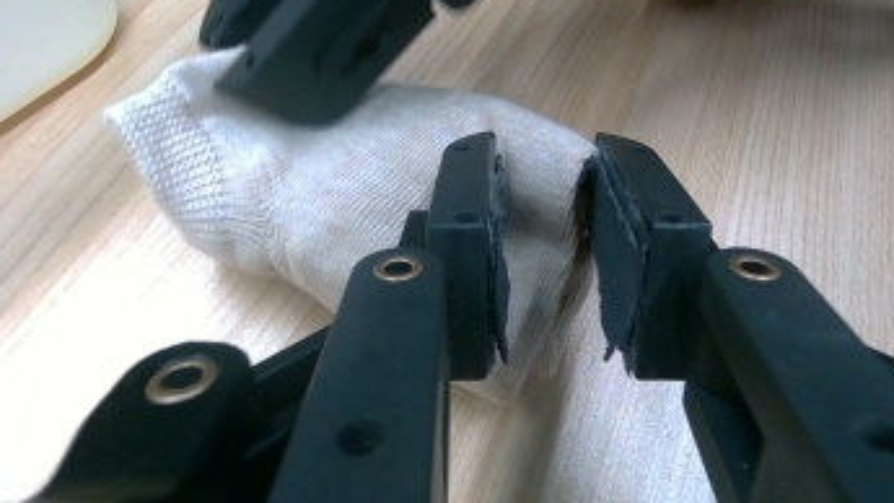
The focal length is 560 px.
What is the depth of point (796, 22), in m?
0.182
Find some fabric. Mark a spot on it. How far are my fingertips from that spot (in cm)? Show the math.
Where the fingertips would meet: at (555, 202), depth ≈ 11.2 cm
Fabric: at (288, 198), depth ≈ 9.7 cm
Forward = object depth − fingertip depth = 9.7 − 11.2 = -1.5 cm
Right of the fingertips ≈ -4.7 cm
Down from the fingertips ≈ -0.1 cm
Total distance = √(forward² + right² + down²) = √((-1.5)² + (-4.7)² + (-0.1)²) = 4.9 cm
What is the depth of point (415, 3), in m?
0.100
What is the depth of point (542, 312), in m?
0.100
